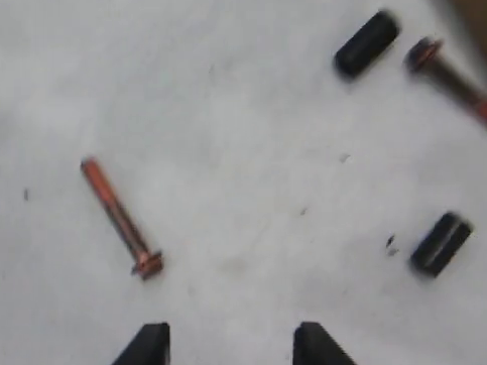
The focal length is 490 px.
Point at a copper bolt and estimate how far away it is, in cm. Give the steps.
Pixel: (149, 264)
Endpoints: (96, 161), (153, 275)
Apparent size = sqrt((153 - 96)**2 + (275 - 161)**2) = 127 px
Physical size ~ 7.5 cm
Depth = focal length * physical size / apparent size = 490 * 7.5 / 127 = 28.9 cm
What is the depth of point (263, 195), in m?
0.291
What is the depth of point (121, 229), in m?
0.286
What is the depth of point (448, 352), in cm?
29.9
